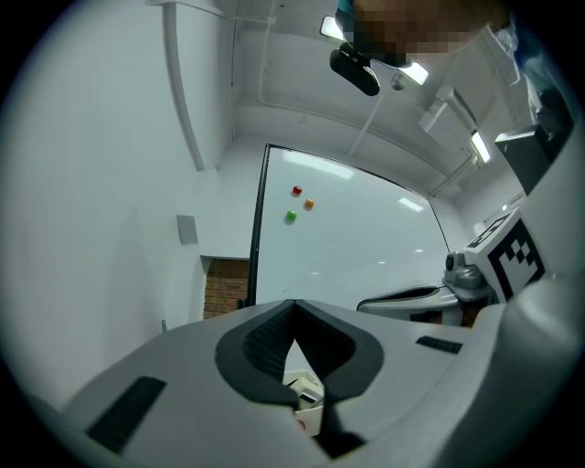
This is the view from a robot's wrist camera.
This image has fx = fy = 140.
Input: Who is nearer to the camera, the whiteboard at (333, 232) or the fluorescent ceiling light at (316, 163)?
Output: Going with the whiteboard.
